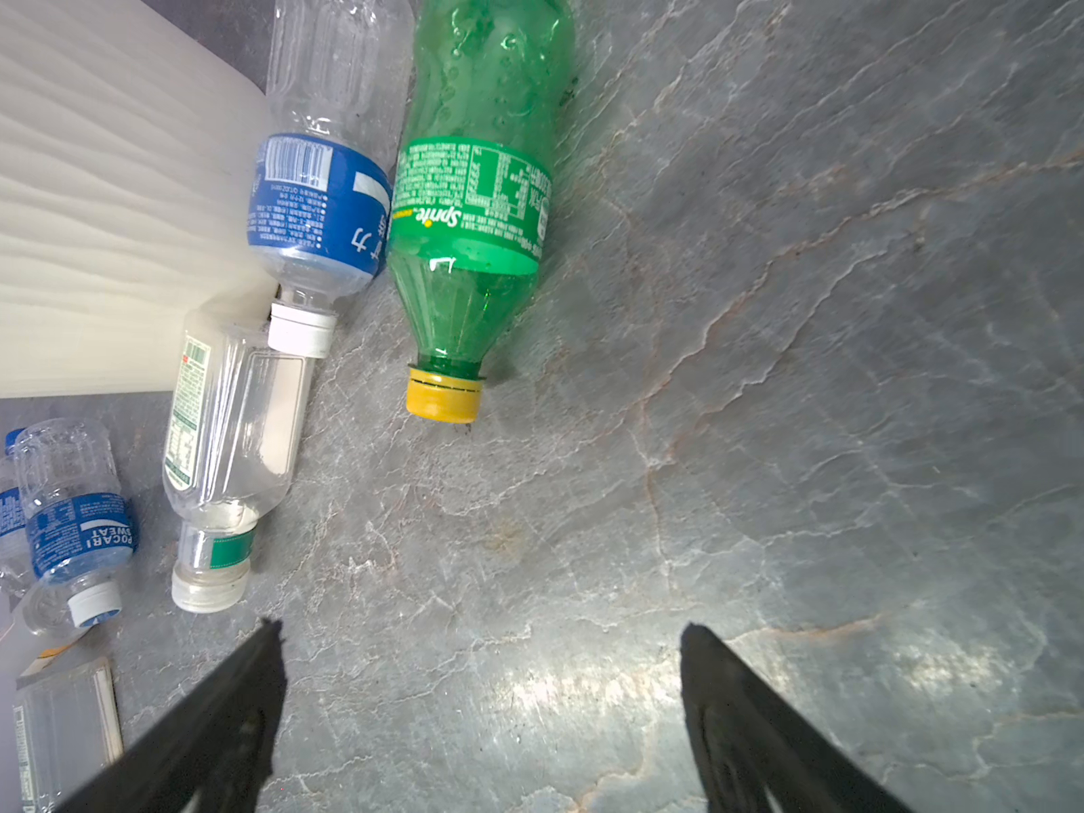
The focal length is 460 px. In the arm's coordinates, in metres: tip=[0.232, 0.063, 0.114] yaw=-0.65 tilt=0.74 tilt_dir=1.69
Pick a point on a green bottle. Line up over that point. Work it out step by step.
Green bottle: at (494, 49)
Going straight down, the gripper lands at: (615, 535)
Offset right in the picture ≈ -0.025 m
Offset up in the picture ≈ 0.164 m
Picture right, in the arm's axes = (cos(yaw), sin(yaw)) = (cos(-0.65), sin(-0.65)) = (0.796, -0.605)
Picture up, in the arm's axes = (-sin(yaw), cos(yaw)) = (0.605, 0.796)
Move = offset right * picture right + offset up * picture up = -0.025 * (0.796, -0.605) + 0.164 * (0.605, 0.796) = (0.079, 0.146) m
Target = tip + move = (0.232, 0.063) + (0.079, 0.146) = (0.311, 0.209) m
Distance to move = sqrt(0.079^2 + 0.146^2) = 0.166 m
Already lined up (within 0.02 m)? 0.166 >= 0.02, so no
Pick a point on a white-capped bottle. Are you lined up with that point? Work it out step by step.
White-capped bottle: at (240, 387)
Going straight down, the gripper lands at: (615, 535)
Offset right in the picture ≈ -0.180 m
Offset up in the picture ≈ 0.058 m
Picture right, in the arm's axes = (cos(yaw), sin(yaw)) = (cos(-0.65), sin(-0.65)) = (0.796, -0.605)
Picture up, in the arm's axes = (-sin(yaw), cos(yaw)) = (0.605, 0.796)
Move = offset right * picture right + offset up * picture up = -0.180 * (0.796, -0.605) + 0.058 * (0.605, 0.796) = (-0.108, 0.155) m
Target = tip + move = (0.232, 0.063) + (-0.108, 0.155) = (0.124, 0.218) m
Distance to move = sqrt((-0.108)^2 + 0.155^2) = 0.189 m
Lined up (within 0.02 m)? 0.189 >= 0.02, so no
